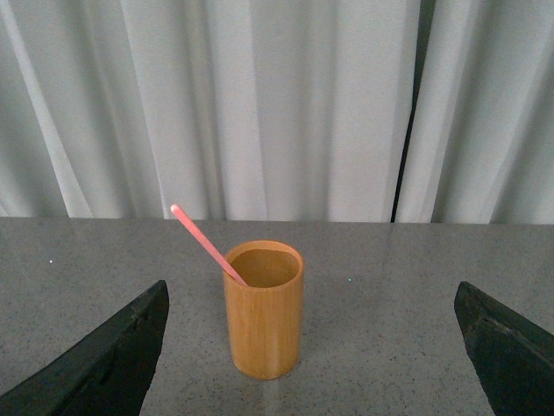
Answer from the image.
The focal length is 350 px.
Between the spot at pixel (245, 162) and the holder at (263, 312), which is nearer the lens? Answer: holder at (263, 312)
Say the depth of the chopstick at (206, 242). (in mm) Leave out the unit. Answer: 301
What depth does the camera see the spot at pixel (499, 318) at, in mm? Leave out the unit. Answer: 81
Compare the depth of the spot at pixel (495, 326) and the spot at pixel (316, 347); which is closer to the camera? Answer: spot at pixel (495, 326)
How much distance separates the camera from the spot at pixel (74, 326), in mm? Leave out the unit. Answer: 440
